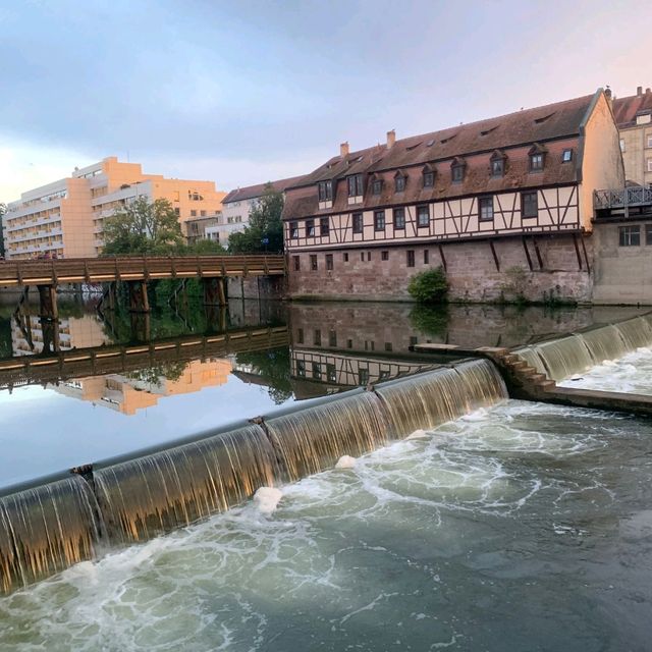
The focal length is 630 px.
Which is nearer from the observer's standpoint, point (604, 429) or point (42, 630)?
point (42, 630)

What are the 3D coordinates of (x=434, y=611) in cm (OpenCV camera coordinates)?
(105, 275, 604)

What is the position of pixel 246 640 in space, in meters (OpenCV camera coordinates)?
(-0.73, 2.88, 5.75)

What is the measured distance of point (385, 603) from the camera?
621cm

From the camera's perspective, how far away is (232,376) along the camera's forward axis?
17.2 m

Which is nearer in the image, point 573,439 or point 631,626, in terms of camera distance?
point 631,626

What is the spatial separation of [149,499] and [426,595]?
3562 millimetres

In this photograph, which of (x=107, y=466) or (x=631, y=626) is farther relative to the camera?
(x=107, y=466)

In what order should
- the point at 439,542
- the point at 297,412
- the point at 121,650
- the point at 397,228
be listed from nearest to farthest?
1. the point at 121,650
2. the point at 439,542
3. the point at 297,412
4. the point at 397,228

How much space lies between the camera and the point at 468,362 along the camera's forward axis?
1420cm

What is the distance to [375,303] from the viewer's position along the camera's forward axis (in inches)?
1550

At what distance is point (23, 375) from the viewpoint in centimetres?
1877

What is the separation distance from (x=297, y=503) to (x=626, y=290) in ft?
83.7

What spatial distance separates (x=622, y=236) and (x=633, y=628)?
27320 mm

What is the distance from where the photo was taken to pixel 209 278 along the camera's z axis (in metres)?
46.4

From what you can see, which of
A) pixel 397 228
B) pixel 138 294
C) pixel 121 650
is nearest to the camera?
pixel 121 650

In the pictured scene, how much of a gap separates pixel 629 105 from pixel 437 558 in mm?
57972

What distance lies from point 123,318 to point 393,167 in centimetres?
1935

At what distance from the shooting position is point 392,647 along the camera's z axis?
5.54 meters

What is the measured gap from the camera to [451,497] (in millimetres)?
8648

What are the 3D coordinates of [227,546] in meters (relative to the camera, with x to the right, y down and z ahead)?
(-1.17, 2.63, 7.47)

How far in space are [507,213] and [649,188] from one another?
6589 mm

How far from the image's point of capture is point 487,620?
584 cm
